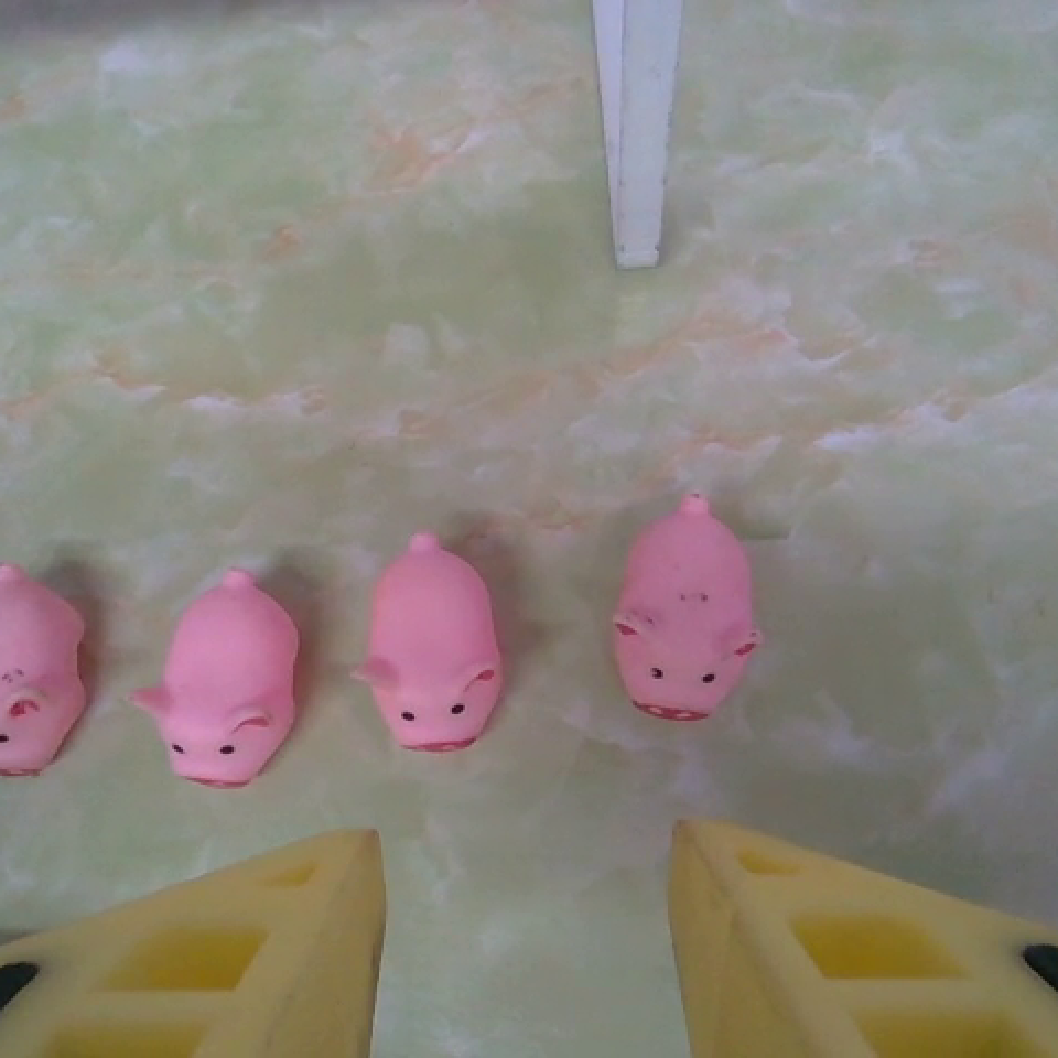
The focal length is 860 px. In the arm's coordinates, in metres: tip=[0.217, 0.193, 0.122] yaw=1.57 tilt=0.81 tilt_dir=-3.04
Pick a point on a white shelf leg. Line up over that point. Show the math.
White shelf leg: pixel (633, 71)
Where the gripper would land: (580, 865)
Error right in the picture ≈ 0.023 m
Error up in the picture ≈ 0.159 m
Picture right, in the arm's axes = (cos(yaw), sin(yaw)) = (cos(1.57), sin(1.57)) = (0.001, 1.000)
Picture up, in the arm's axes = (-sin(yaw), cos(yaw)) = (-1.000, 0.001)
Move = error right × picture right + error up × picture up = 0.023 × (0.001, 1.000) + 0.159 × (-1.000, 0.001) = (-0.159, 0.023) m
Target = tip + move = (0.217, 0.193) + (-0.159, 0.023) = (0.058, 0.216) m
Distance to move = √((-0.159)² + 0.023²) = 0.161 m
Lined up before moving (within 0.02 m)? 0.161 ≥ 0.02, so no
